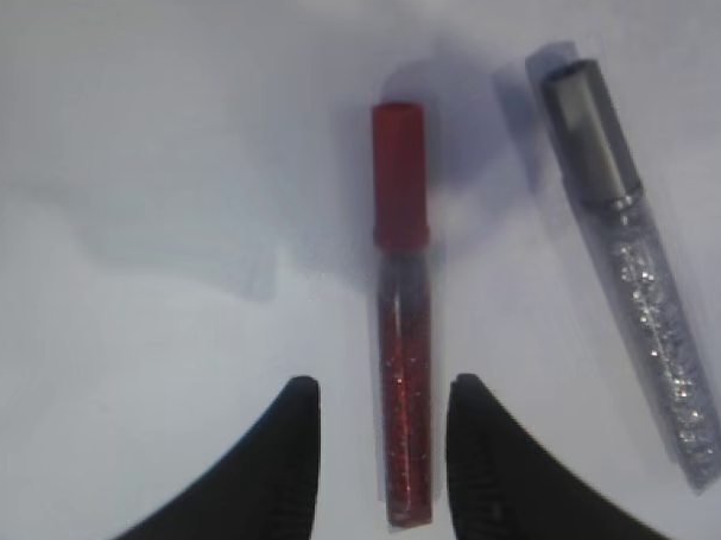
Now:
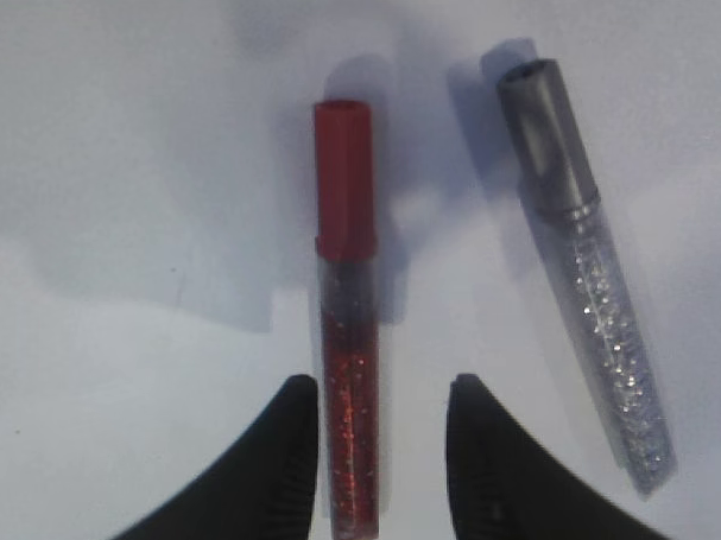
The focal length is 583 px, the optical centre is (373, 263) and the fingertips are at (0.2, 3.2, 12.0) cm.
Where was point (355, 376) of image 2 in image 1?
[409, 360]
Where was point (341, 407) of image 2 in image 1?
[396, 390]
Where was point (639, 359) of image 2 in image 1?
[688, 348]
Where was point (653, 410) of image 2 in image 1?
[704, 400]
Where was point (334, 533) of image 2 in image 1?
[389, 515]
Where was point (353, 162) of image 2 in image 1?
[407, 157]
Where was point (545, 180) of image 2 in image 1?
[588, 172]
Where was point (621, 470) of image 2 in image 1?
[674, 464]
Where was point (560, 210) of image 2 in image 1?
[603, 200]
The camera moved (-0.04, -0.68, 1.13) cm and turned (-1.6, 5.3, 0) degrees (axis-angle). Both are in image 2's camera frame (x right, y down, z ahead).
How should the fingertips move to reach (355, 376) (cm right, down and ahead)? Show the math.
In image 1: (409, 360)
Lens distortion: small
Corrected for the turn = (409, 360) rotated by (1.6, -5.3, 0) degrees = (355, 343)
Disparity in y = 343 - 376 = -33 px
Pixels from centre = 343 - 263 = 80 px
Depth = (focal length * move down - pixels from centre * move ahead) / disparity = (583 * (-0.68) - 80 * 1.13) / (-33) = (-396.44 - 90.4) / (-33) = -486.84 / (-33) = 14.8 cm
Right of the camera = (x - centre x) * depth / focal length = (355 - 373) * 14.8 / 583 = -0.5 cm
Down from the camera = (y - centre y) * depth / focal length = (376 - 263) * 14.8 / 583 = 2.9 cm
From the fingertips = (right, down, depth) - fingertips = (-0.5, 2.9, 14.8) - (0.2, 3.2, 12.0) = (-0.7, -0.3, 2.8) cm
Between the fingers? no
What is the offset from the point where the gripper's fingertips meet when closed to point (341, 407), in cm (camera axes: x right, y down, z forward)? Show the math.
In image 1: (396, 390)
Lens distortion: small
Corrected for the turn = (396, 390) rotated by (1.6, -5.3, 0) degrees = (342, 373)
Disparity in y = 373 - 407 = -34 px
Pixels from centre = 373 - 263 = 110 px
Depth = (focal length * move down - pixels from centre * move ahead) / disparity = (583 * (-0.68) - 110 * 1.13) / (-34) = (-396.44 - 124.3) / (-34) = -520.74 / (-34) = 15.3 cm
Right of the camera = (x - centre x) * depth / focal length = (341 - 373) * 15.3 / 583 = -0.8 cm
Down from the camera = (y - centre y) * depth / focal length = (407 - 263) * 15.3 / 583 = 3.8 cm
From the fingertips = (right, down, depth) - fingertips = (-0.8, 3.8, 15.3) - (0.2, 3.2, 12.0) = (-1.0, 0.6, 3.3) cm
Between the fingers? no
